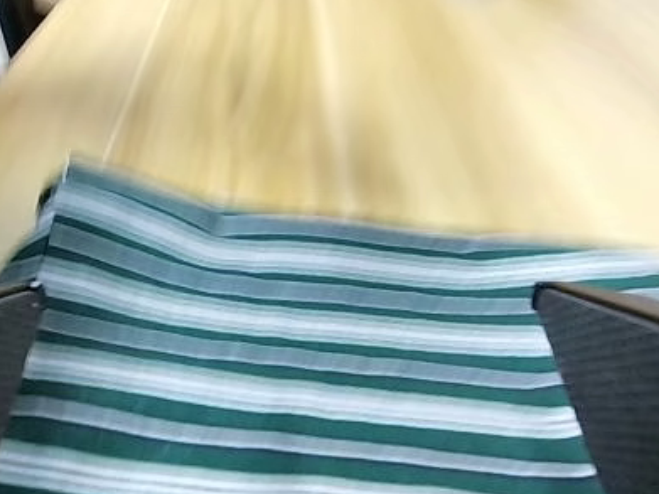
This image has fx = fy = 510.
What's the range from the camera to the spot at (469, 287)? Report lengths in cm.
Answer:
Approximately 24.4cm
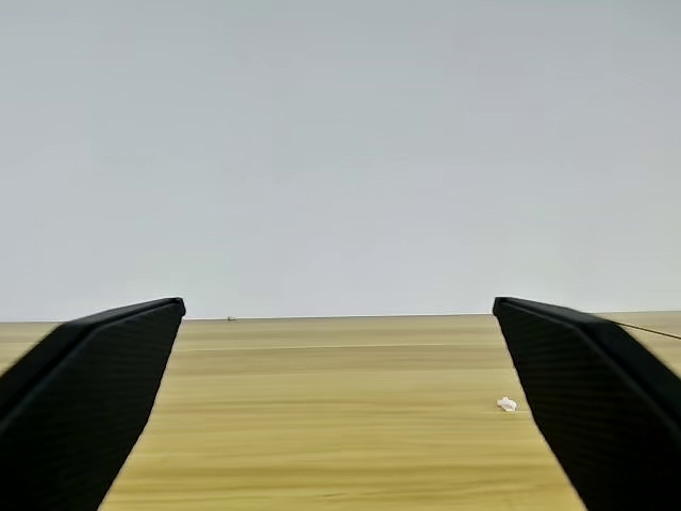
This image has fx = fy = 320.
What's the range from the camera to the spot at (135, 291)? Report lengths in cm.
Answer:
Approximately 64.5cm
